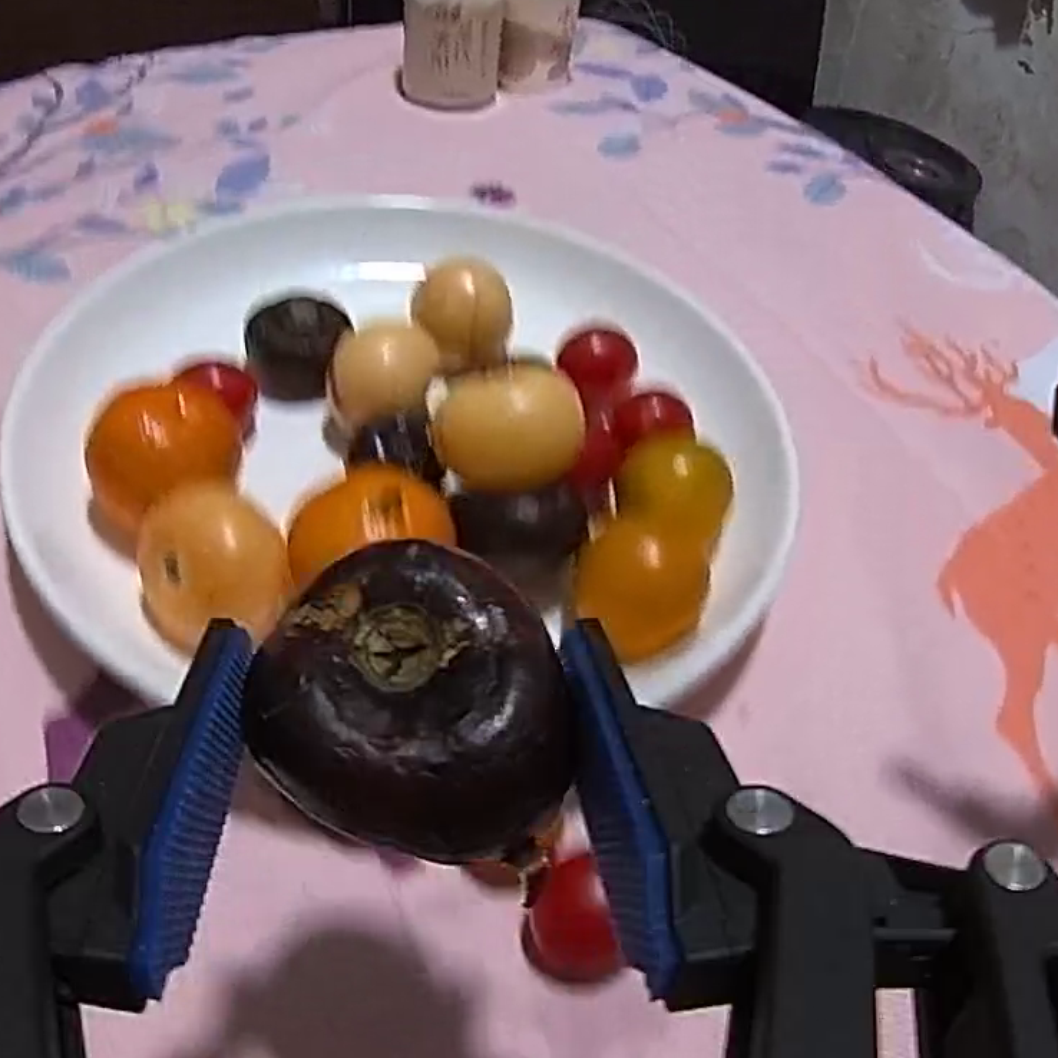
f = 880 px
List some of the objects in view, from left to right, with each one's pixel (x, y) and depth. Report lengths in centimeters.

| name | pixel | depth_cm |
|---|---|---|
| yellow-orange tomato | [148, 442] | 24.2 |
| yellow-orange tomato | [207, 554] | 21.9 |
| red cherry tomato | [230, 382] | 28.8 |
| yellow-orange tomato | [372, 503] | 22.8 |
| pale yellow round fruit | [515, 427] | 24.0 |
| red cherry tomato | [569, 935] | 16.8 |
| red cherry tomato | [601, 361] | 30.8 |
| red cherry tomato | [601, 456] | 26.7 |
| red cherry tomato | [641, 415] | 27.8 |
| yellow-orange tomato | [645, 582] | 22.1 |

